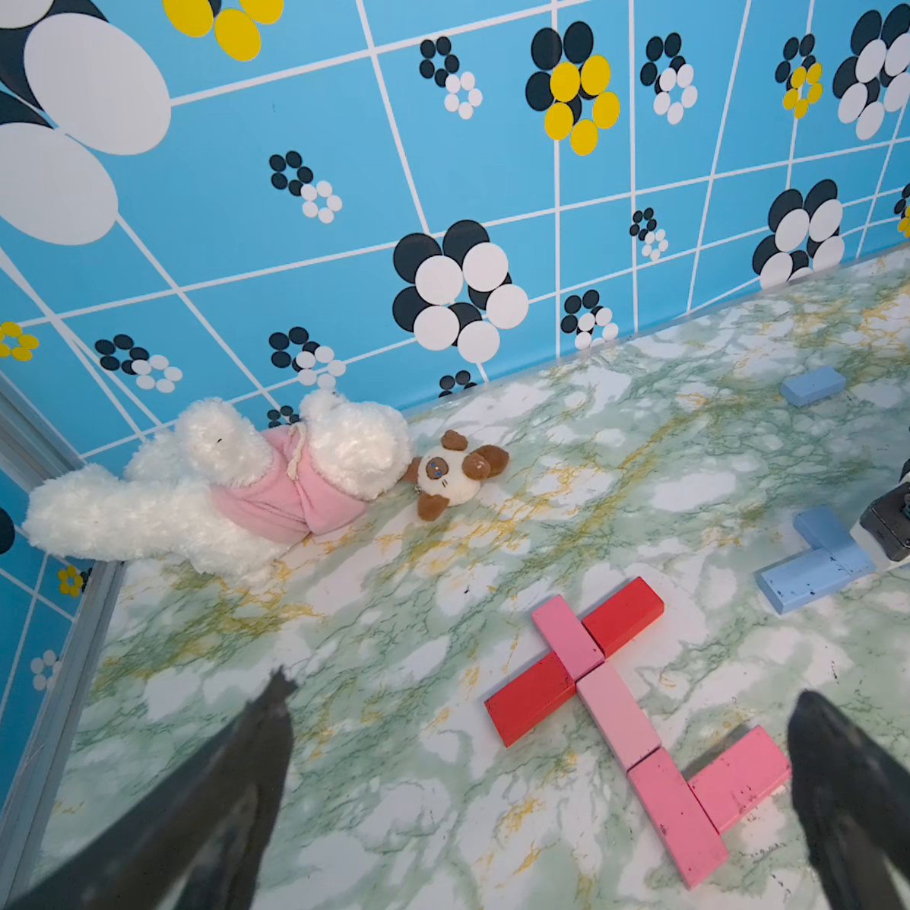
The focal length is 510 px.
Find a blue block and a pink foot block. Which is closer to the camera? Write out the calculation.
Blue block: at (817, 385), depth ≈ 55.6 cm
Pink foot block: at (746, 774), depth ≈ 31.8 cm
Compare the depths: 31.8 < 55.6
Closer to the camera: pink foot block
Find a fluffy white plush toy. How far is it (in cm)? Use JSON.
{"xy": [224, 492], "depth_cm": 40.9}
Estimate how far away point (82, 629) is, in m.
0.48
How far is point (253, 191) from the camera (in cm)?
48.5
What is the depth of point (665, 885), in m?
0.30
